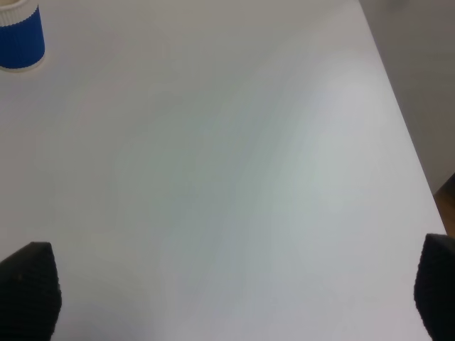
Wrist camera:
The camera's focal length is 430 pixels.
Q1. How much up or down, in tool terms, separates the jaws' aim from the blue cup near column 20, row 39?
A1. 3.8 cm up

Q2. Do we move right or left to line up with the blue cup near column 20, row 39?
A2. Left

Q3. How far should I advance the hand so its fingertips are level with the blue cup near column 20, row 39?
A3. 29.8 cm

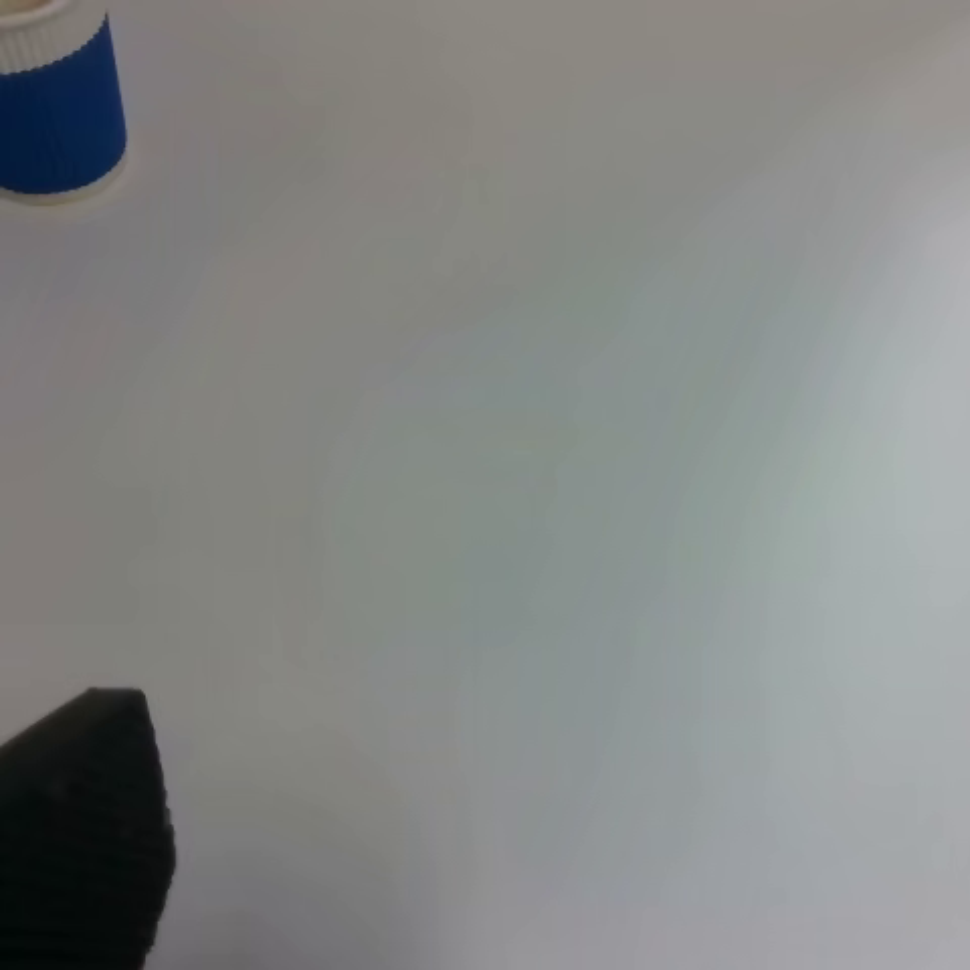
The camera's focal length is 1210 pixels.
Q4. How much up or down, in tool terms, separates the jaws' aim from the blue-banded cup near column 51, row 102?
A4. 4.1 cm up

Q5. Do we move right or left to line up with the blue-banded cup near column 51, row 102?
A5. Left

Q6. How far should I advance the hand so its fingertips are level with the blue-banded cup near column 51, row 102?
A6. 29.5 cm

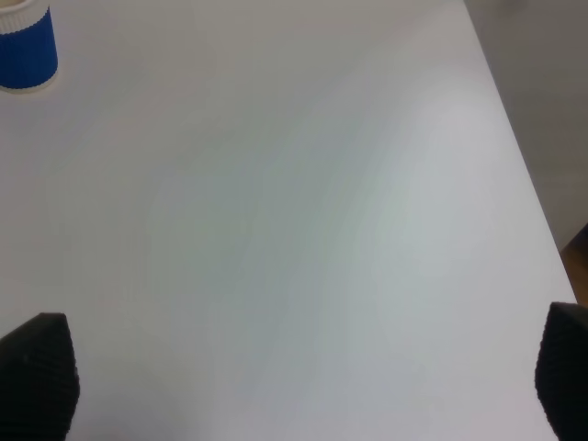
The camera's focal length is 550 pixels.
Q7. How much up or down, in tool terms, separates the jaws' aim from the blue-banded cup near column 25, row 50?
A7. 3.8 cm up

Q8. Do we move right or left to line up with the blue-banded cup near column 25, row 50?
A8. Left

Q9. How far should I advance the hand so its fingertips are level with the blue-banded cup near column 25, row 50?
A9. 29.8 cm

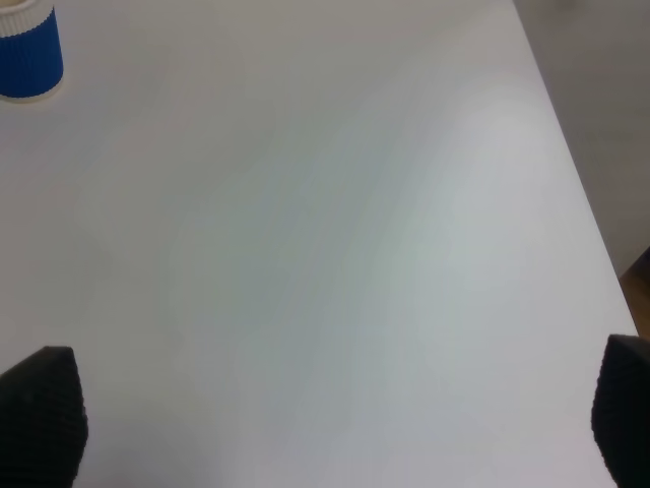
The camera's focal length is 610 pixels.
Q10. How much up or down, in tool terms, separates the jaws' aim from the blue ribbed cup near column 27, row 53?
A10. 3.9 cm up

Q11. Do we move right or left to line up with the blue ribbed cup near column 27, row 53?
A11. Left

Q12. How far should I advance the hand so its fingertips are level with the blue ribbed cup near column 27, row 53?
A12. 29.7 cm

